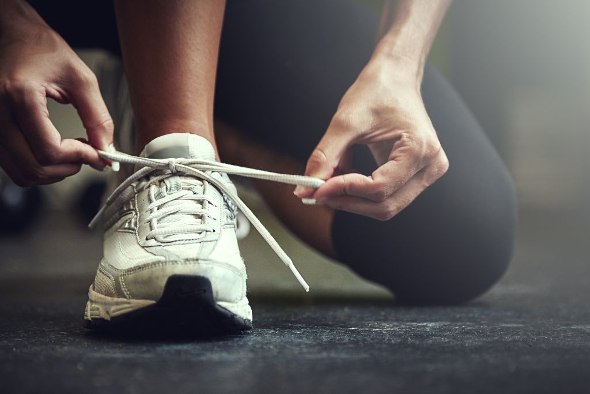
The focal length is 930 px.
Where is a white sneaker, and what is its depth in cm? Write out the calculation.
Location: (176, 241)
Opposite edges: (151, 325), (206, 141)
Apparent size = sqrt((206 - 151)^2 + (325 - 141)^2) = 192 px
Actual size ≈ 12.5 cm
Depth = focal length * actual size / apparent size = 930 * 12.5 / 192 = 60.5 cm
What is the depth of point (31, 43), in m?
0.641
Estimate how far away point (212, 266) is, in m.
0.582
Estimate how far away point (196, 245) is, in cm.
59.5
